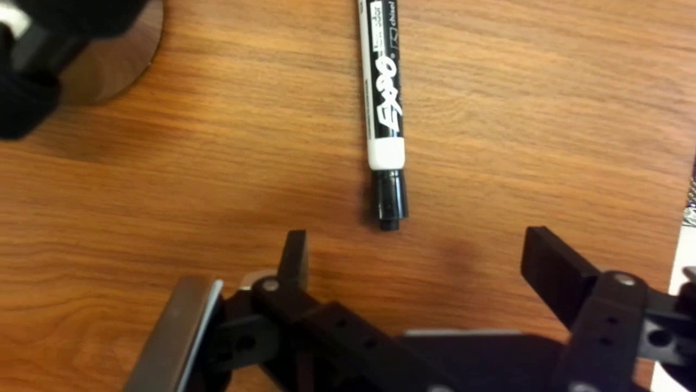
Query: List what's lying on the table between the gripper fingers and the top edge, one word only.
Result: Marker
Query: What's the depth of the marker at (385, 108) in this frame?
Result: about 7.3 inches
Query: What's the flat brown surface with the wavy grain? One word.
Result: Table
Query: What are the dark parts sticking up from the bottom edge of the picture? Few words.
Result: The gripper's black fingers
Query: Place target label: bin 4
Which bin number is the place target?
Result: The place target is bin 4.
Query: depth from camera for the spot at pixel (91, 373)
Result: about 8.0 inches
